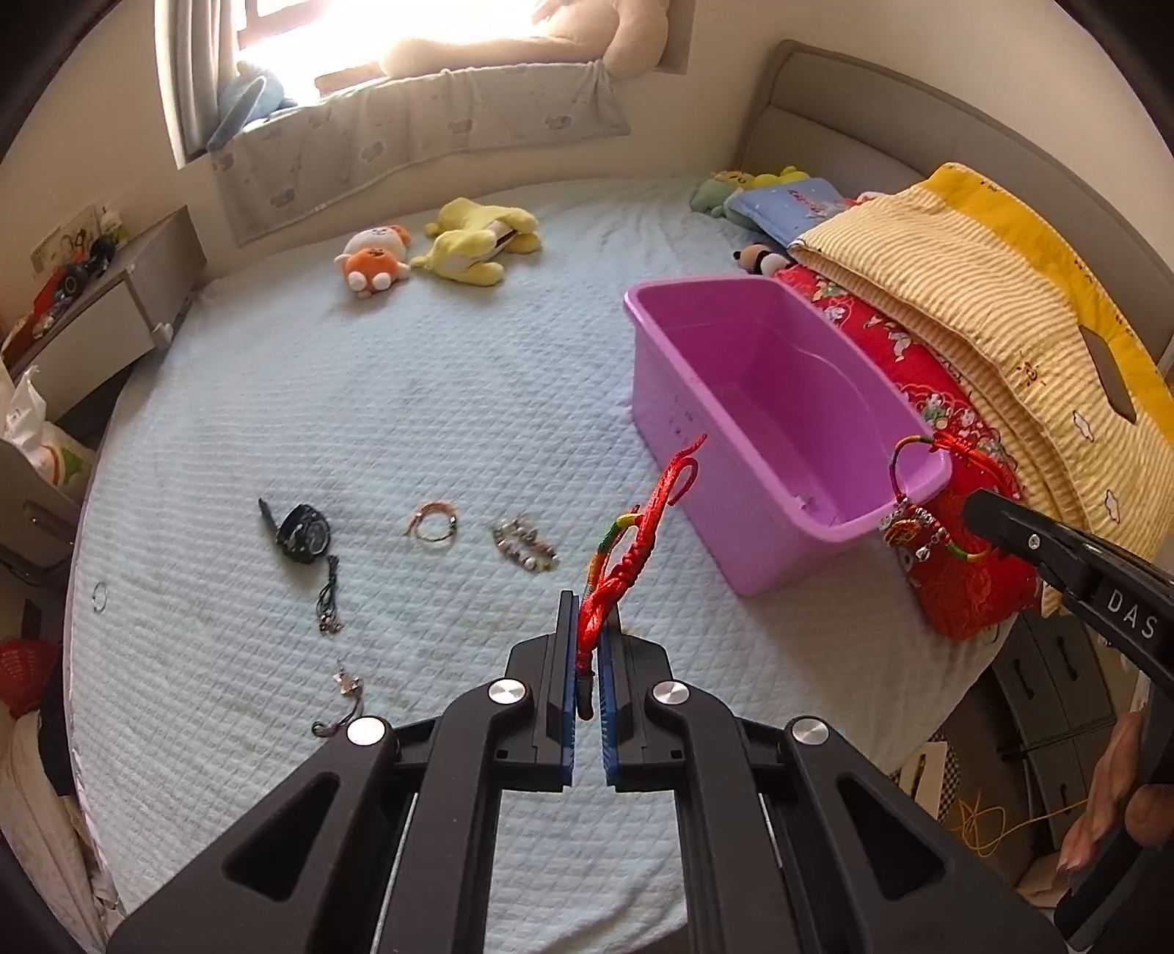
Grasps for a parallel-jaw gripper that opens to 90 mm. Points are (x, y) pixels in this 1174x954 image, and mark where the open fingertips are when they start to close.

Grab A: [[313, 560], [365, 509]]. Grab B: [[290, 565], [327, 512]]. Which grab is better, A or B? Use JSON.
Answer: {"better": "B", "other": "slips"}

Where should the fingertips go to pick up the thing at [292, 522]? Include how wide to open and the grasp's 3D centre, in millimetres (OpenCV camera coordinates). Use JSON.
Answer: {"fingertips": [[279, 558], [327, 508]], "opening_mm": 88, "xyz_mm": [-338, 50, 456]}

